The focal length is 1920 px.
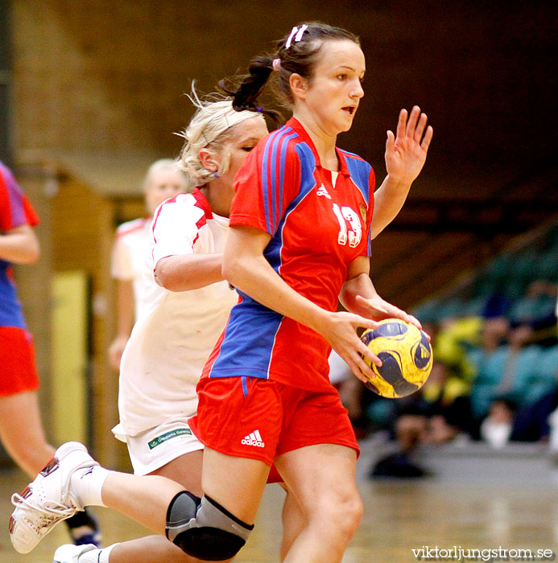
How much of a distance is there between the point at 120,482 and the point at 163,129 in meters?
16.9

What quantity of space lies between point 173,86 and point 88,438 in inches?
164

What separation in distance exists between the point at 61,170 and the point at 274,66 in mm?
17766

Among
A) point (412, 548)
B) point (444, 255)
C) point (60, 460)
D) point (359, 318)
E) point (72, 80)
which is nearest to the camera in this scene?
point (359, 318)

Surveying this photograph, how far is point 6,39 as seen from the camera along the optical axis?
21.0 m

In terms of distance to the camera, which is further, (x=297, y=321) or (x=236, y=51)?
(x=236, y=51)

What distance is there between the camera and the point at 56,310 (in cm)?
2736

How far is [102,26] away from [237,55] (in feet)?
5.25

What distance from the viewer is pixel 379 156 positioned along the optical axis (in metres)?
23.1

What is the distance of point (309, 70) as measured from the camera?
5000 millimetres

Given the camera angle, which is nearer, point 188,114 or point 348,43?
point 348,43

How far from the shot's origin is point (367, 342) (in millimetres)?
4871

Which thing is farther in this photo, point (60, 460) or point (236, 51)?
point (236, 51)

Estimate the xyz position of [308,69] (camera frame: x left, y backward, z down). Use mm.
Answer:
(-78, -5004, -554)

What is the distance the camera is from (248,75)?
5.54 meters

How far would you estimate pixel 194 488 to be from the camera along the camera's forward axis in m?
5.56

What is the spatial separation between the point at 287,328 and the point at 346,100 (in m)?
0.60

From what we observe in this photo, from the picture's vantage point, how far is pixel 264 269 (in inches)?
184

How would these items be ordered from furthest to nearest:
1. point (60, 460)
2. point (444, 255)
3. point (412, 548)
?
point (444, 255), point (412, 548), point (60, 460)

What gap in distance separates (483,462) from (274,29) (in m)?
7.18

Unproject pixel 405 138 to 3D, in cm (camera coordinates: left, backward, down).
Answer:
(-37, -568, -42)

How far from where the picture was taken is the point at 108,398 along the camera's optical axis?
23.9 metres

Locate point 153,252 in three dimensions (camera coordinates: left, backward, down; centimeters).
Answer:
(36, -548, -8)
